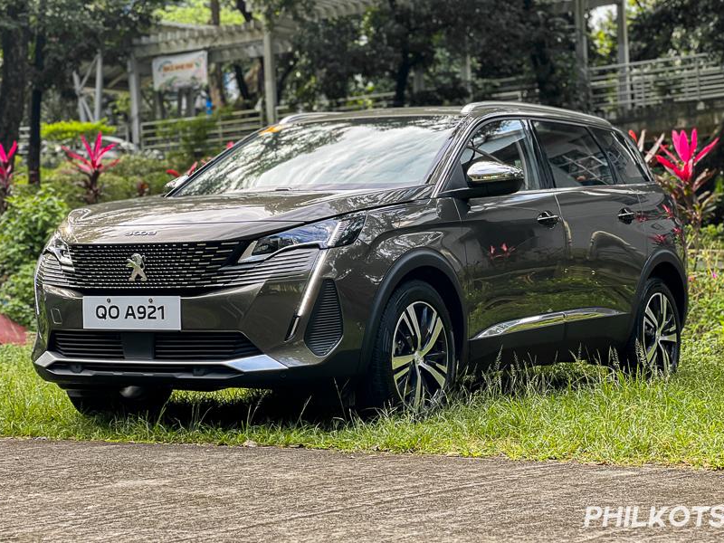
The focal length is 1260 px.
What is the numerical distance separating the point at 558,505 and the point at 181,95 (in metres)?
41.0

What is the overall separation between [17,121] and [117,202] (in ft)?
73.7

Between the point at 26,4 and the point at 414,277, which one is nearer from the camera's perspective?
the point at 414,277

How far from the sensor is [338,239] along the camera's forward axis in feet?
18.6

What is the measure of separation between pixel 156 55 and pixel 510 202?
32.8m

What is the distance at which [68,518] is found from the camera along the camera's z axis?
13.6 ft

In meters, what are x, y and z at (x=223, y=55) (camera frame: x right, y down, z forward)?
(-4.10, -6.36, 37.07)

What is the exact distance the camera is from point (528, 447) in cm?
529

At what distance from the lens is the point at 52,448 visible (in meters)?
5.62

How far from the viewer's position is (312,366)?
558 cm

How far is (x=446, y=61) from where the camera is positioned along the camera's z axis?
133 feet

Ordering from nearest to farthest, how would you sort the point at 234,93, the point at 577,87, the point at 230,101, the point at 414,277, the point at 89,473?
the point at 89,473 → the point at 414,277 → the point at 577,87 → the point at 230,101 → the point at 234,93

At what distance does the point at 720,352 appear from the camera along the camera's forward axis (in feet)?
30.9

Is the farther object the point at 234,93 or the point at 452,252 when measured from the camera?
the point at 234,93

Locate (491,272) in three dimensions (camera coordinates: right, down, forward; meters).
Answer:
(0.68, 0.01, 6.55)

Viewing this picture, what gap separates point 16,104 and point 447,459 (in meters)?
24.4

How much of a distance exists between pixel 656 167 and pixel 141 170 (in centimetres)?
1210

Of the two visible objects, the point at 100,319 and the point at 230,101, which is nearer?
the point at 100,319

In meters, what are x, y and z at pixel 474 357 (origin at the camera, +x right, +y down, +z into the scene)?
(0.58, 0.45, 6.50)

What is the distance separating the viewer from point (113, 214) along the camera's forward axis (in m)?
6.13

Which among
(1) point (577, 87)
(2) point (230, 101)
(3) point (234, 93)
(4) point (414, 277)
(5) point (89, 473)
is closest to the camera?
(5) point (89, 473)

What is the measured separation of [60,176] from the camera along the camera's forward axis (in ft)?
77.8

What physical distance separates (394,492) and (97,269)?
2096 millimetres
